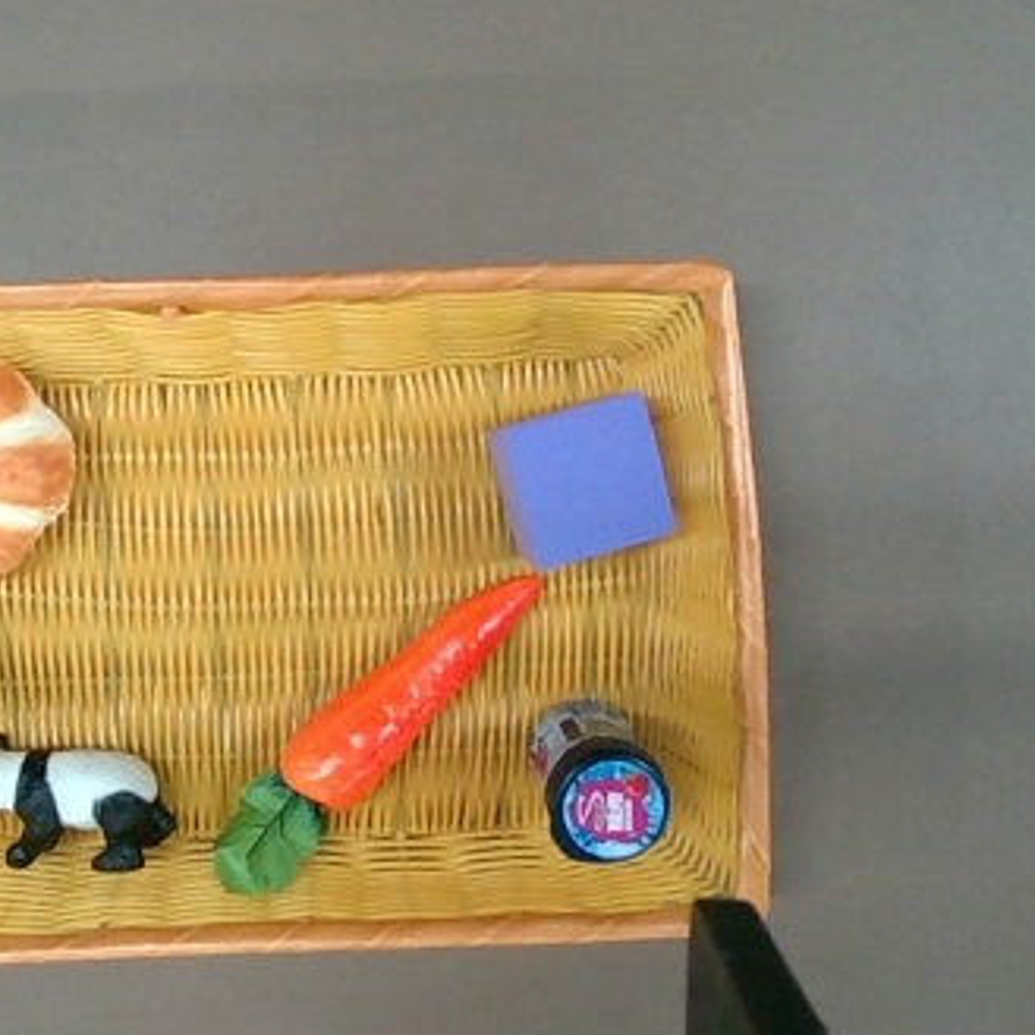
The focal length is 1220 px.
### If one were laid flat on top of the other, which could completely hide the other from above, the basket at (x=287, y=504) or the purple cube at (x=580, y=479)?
the basket

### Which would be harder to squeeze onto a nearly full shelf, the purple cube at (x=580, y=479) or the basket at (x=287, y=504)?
the basket

